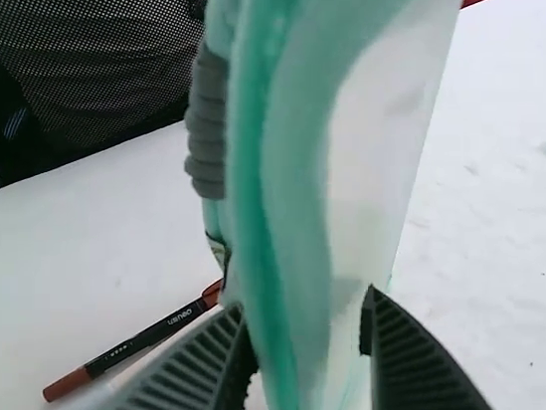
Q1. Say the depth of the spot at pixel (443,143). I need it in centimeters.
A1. 37.1

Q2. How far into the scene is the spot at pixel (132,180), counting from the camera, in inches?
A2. 16.6

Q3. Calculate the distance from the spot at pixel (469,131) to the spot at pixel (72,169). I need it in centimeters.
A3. 37.7

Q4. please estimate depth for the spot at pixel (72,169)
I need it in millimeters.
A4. 460

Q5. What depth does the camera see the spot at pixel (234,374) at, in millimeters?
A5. 99

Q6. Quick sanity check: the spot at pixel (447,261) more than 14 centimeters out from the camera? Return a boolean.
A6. True

